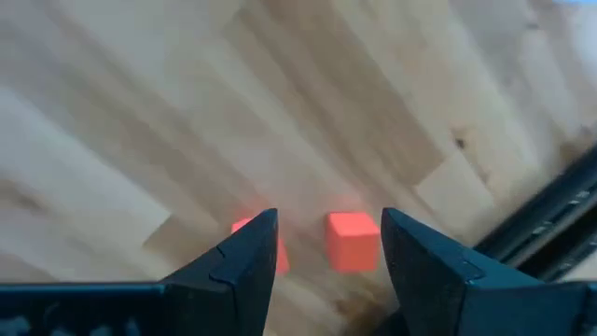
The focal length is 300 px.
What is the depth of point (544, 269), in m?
0.255
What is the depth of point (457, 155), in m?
0.231
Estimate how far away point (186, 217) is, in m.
0.207
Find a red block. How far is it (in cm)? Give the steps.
Location: (351, 228)
Edge pixels: (353, 213), (353, 272)
Size in pixels = 272 - 213 = 59 px
Real size ~ 4.1 cm
Depth = focal length * real size / size in pixels = 300 * 4.1 / 59 = 20.8 cm
